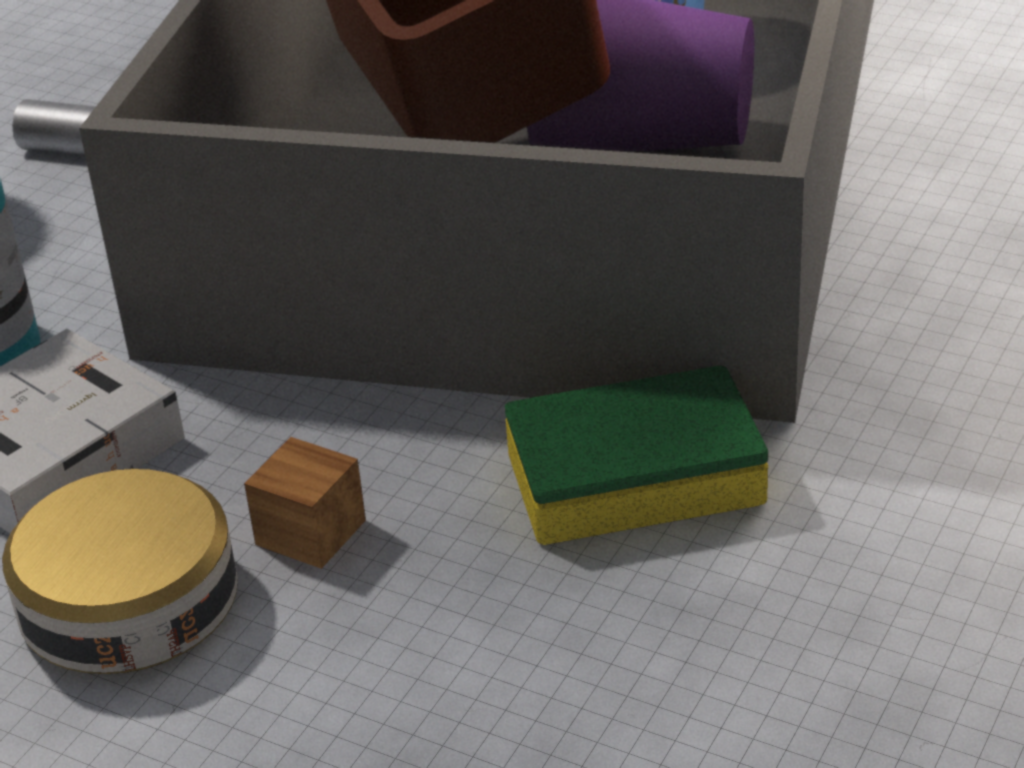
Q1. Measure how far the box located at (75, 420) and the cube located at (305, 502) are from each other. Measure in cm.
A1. Approximately 12.1 cm.

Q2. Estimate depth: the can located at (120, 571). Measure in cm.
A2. Approximately 73.2 cm.

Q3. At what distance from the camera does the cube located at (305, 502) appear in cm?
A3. Approximately 76.1 cm.

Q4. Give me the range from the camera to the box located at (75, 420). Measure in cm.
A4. Approximately 82.0 cm.

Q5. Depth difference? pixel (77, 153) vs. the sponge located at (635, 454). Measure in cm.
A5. Approximately 25.8 cm.

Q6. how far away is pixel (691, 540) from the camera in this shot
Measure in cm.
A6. Approximately 77.9 cm.

